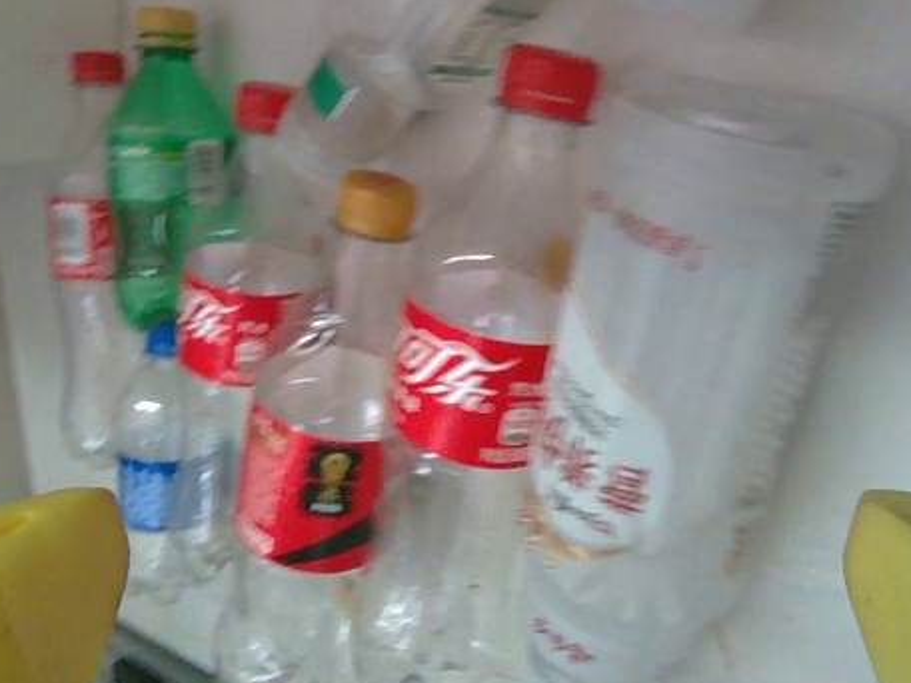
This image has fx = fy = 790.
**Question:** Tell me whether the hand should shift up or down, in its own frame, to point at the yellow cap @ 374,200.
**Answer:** down

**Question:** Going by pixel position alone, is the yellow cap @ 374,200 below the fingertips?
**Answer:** no

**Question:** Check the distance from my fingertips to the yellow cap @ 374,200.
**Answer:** approx 196 millimetres

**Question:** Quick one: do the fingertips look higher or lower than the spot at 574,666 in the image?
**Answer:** higher

